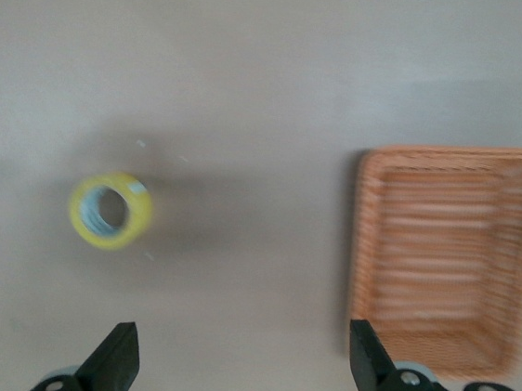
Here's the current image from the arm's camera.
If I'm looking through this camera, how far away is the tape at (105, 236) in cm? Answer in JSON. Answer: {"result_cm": 53.5}
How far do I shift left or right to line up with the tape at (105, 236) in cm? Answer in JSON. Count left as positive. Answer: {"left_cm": 22.8}
